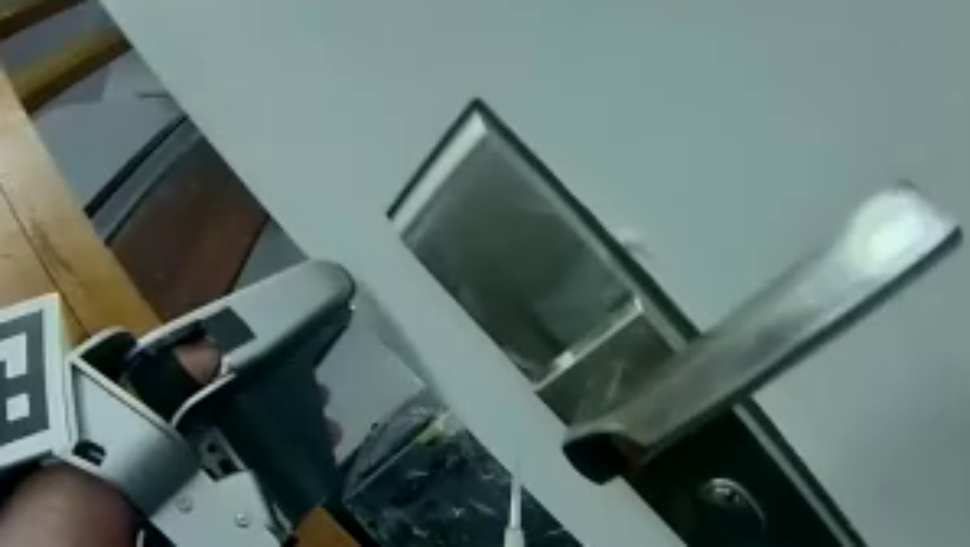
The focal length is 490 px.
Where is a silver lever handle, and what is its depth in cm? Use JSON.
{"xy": [779, 330], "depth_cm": 11.9}
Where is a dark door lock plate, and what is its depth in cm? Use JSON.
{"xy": [769, 512], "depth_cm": 20.6}
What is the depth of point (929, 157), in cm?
13.6
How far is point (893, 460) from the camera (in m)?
0.18
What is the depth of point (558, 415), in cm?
22.6
